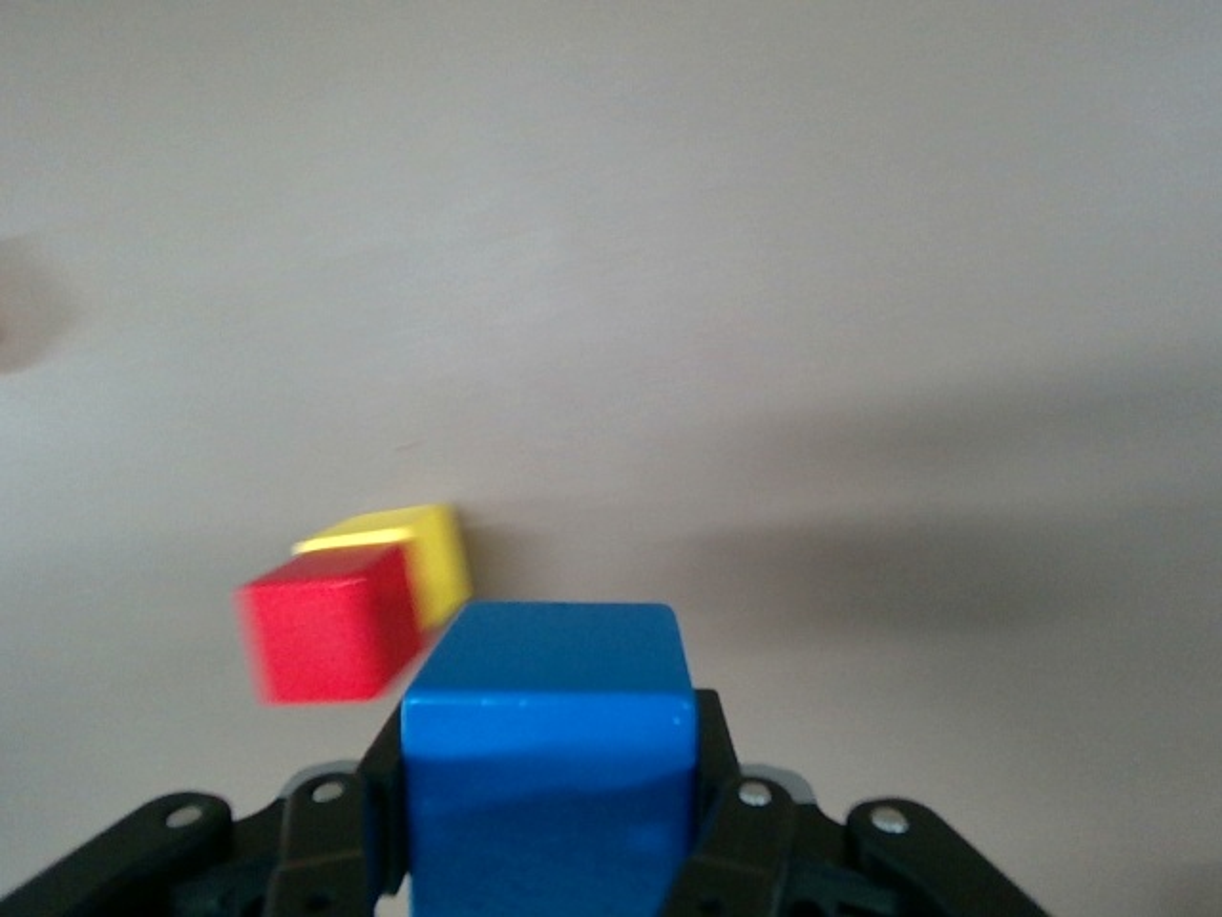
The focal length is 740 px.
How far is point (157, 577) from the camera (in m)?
0.396
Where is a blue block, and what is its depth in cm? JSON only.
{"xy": [548, 715], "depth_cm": 12.3}
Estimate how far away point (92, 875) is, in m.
0.096
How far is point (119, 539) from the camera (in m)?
0.396
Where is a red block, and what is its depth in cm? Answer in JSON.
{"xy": [333, 625], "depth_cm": 25.9}
